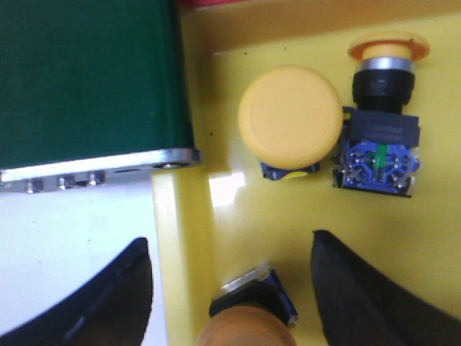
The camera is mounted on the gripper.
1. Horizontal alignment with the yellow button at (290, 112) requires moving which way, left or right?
Right
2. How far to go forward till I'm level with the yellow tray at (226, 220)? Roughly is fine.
8 cm
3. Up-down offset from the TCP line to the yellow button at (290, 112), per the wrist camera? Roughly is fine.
Up by 4 cm
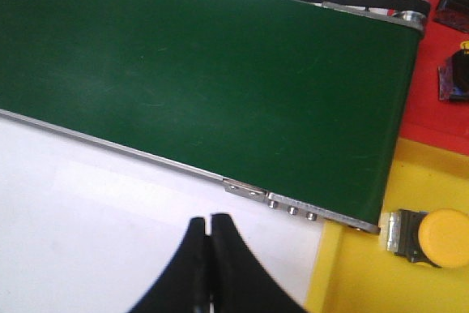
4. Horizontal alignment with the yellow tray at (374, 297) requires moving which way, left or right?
Right
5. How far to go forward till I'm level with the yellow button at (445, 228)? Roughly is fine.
12 cm
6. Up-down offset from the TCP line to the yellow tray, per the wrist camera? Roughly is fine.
Down by 16 cm
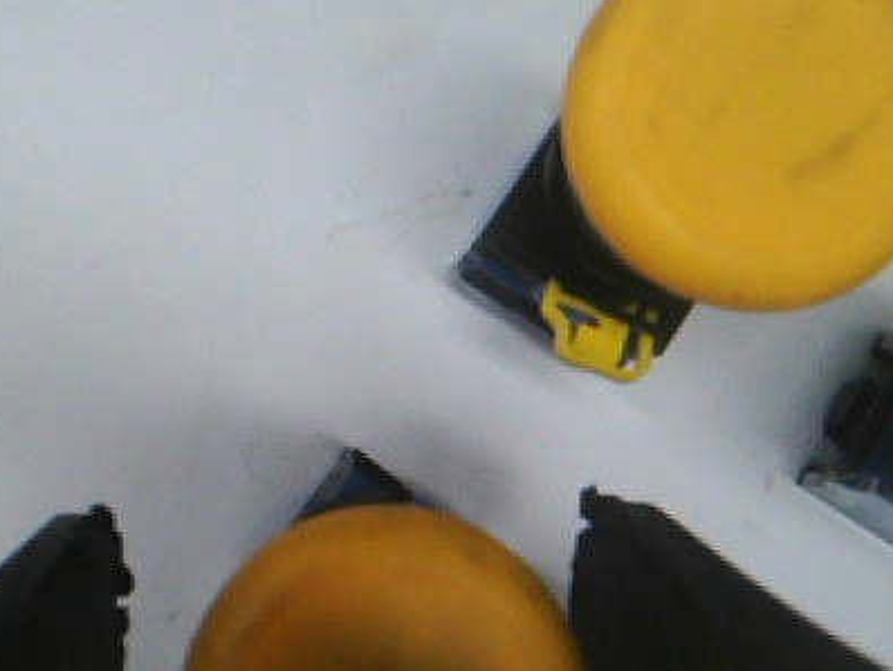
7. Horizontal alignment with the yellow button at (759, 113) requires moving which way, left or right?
Right
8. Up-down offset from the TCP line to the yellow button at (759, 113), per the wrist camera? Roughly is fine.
Up by 5 cm
